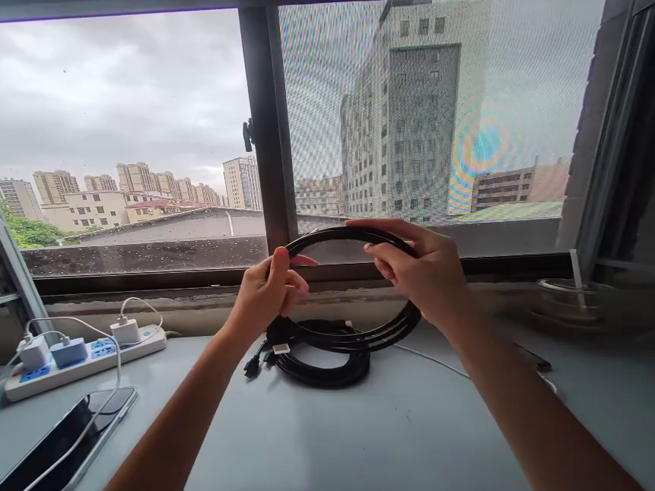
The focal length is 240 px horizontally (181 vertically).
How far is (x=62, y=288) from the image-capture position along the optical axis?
80.9 cm

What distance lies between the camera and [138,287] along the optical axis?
83.9 centimetres

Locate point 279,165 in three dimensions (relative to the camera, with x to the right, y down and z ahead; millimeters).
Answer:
(-102, -219, 500)

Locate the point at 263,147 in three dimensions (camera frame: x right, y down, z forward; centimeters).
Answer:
(-13.0, -26.0, 48.1)

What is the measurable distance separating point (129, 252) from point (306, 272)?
44.7 cm

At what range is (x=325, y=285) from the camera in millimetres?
603

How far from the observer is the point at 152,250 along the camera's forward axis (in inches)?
20.92

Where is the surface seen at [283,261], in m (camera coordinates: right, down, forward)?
(-0.042, 0.021, 0.225)

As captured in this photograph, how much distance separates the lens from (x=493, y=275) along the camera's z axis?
2.069 ft

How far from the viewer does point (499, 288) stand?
594mm

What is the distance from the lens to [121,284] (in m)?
0.82

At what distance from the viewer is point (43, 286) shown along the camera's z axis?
797 millimetres

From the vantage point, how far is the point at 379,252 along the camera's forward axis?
0.20 meters

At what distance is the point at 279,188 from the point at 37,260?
659mm
